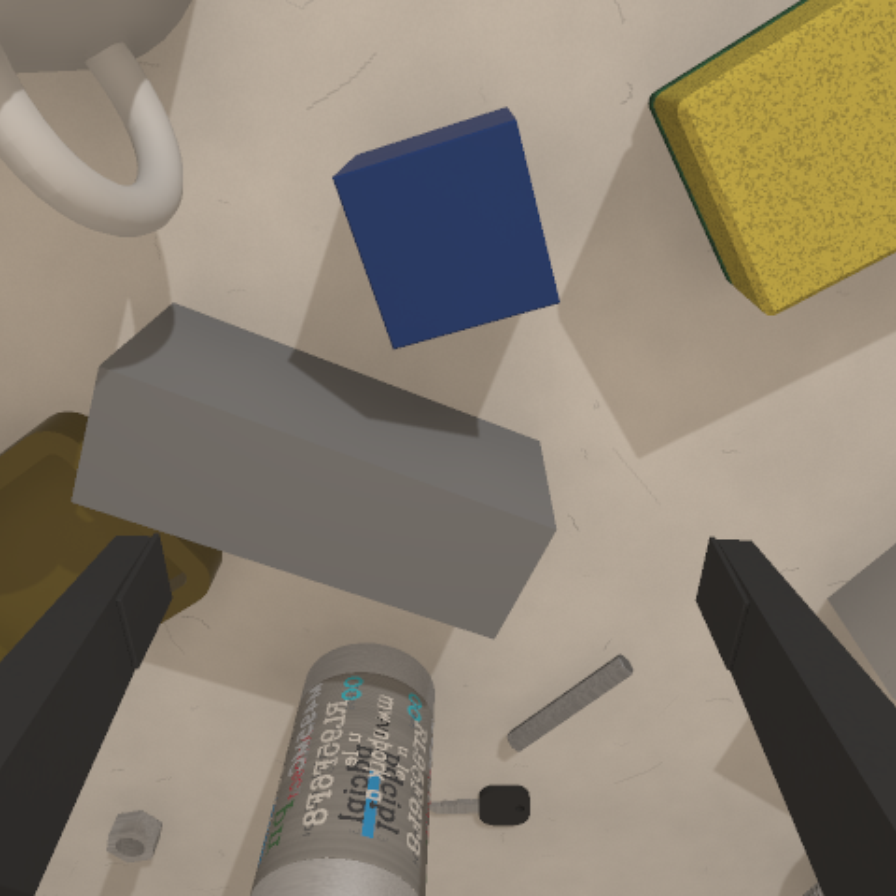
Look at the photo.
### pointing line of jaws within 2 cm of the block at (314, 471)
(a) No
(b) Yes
a

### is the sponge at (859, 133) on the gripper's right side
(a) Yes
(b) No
a

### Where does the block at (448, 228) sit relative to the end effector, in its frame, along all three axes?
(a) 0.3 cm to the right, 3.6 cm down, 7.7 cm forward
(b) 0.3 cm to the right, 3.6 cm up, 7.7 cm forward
b

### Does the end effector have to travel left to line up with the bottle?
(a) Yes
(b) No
a

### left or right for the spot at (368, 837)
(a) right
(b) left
b

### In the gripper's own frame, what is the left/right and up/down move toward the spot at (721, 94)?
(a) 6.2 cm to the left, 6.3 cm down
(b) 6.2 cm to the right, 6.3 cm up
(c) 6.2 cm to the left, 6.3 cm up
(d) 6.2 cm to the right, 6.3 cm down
b

